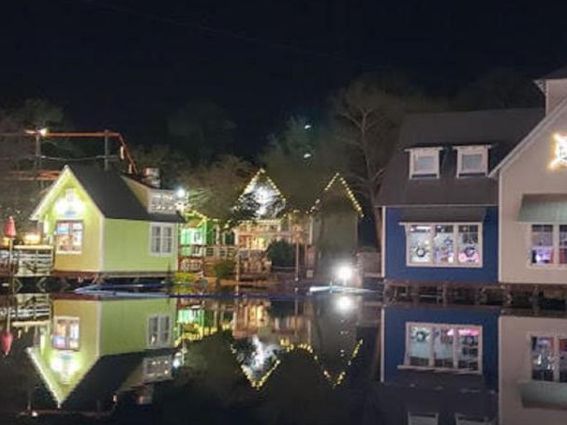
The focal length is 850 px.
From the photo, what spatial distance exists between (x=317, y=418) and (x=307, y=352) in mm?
6693

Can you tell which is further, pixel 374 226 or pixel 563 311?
pixel 374 226

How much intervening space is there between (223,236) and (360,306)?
23456 millimetres

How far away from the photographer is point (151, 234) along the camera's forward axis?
4229 cm

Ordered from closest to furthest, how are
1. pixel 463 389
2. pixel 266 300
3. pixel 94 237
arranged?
pixel 463 389
pixel 266 300
pixel 94 237

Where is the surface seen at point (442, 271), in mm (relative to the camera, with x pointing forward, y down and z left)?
(32721, 2302, -6164)

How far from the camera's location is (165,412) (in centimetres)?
1131

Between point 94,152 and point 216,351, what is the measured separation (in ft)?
147

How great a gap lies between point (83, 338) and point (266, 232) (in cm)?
3254

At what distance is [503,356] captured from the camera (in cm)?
1681

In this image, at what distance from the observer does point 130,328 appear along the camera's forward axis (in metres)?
21.8

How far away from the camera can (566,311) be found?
92.7 feet

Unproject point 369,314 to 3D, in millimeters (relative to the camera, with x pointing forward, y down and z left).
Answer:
(27043, 3233, -2748)

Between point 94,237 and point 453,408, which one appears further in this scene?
point 94,237

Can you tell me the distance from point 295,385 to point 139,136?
188 ft

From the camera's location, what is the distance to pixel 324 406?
11.7 meters

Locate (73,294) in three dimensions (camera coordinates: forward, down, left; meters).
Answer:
(35.32, 3.34, 8.54)

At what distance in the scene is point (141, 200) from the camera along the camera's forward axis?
42.6 metres

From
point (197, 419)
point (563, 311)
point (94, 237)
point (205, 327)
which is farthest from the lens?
point (94, 237)

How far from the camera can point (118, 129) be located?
223ft

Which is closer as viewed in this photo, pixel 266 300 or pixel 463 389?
pixel 463 389

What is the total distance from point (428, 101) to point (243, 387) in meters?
35.7

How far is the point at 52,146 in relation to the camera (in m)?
53.7
